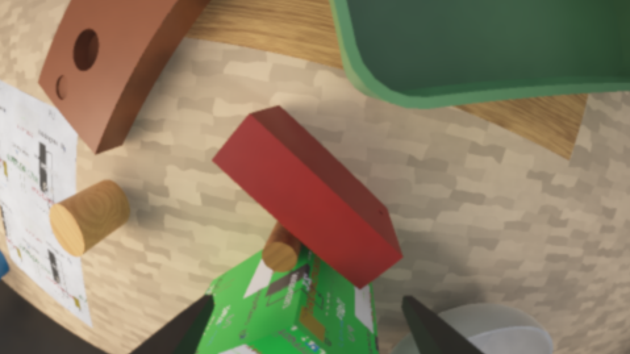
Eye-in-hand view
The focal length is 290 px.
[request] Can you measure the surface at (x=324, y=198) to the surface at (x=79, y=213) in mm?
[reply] 173 mm
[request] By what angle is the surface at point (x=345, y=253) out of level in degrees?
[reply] 0°
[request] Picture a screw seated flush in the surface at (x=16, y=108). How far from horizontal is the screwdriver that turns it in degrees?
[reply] 90°
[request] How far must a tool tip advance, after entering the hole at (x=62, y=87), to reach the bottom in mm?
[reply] 3 mm
